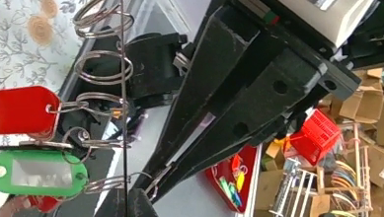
Please tell me the depth of the green key at <35, 173> as seen from the camera. -> It's roughly 164 mm from the lens.
If I'm looking through this camera, how far away is the red basket at <316, 135>? -> The camera is 3436 mm from the red basket at <316, 135>.
Estimate depth: the point at <238, 144>. -> 226 mm, roughly.
Give me the depth of the point at <273, 74>. -> The point at <273, 74> sits about 193 mm away.
Which is farther from the spot the photo was taken from, the point at <272, 8> or the point at <378, 147>? -> The point at <378, 147> is further.
I need the actual distance from the red basket at <316, 135> to the point at <369, 22>, not the on-screen one. -> About 3256 mm, straight-line.
I'd like the distance from the camera to the point at <374, 136>. -> Somewhere near 4027 mm.
Camera distance of the point at <369, 22>? -> Maybe 300 mm.
